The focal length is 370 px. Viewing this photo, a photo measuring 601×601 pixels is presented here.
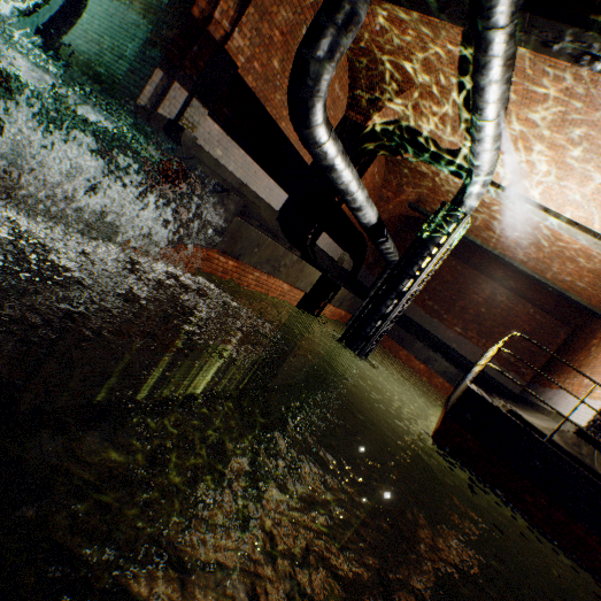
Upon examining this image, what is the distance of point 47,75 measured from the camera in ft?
25.4

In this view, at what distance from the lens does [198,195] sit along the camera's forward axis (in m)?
5.60

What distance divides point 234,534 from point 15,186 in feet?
22.1

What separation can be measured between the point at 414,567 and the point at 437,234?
7301mm

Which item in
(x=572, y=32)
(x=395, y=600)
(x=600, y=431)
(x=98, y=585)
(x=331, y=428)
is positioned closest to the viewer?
(x=572, y=32)

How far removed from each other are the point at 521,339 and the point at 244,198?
14733 millimetres

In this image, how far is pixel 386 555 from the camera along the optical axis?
6.73 meters

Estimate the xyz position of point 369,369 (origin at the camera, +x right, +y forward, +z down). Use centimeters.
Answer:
(330, 1736, 331)

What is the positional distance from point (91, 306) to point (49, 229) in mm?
1277

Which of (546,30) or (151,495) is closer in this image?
(546,30)

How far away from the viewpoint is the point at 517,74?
20.5 feet

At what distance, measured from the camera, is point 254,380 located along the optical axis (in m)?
11.5

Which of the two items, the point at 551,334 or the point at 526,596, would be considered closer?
the point at 526,596

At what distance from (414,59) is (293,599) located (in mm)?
10707

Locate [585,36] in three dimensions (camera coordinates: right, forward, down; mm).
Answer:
(3466, 4532, -3204)

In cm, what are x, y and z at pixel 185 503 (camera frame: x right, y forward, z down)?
(-223, 703, 396)

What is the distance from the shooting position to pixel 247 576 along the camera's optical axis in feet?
20.6

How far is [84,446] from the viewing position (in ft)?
20.5

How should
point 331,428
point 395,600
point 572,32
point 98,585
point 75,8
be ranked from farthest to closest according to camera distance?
point 331,428 → point 75,8 → point 395,600 → point 98,585 → point 572,32

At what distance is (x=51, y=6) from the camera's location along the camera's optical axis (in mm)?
8936

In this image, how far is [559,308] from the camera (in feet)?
51.4

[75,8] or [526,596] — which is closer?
[526,596]

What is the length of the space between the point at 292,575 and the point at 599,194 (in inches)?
379
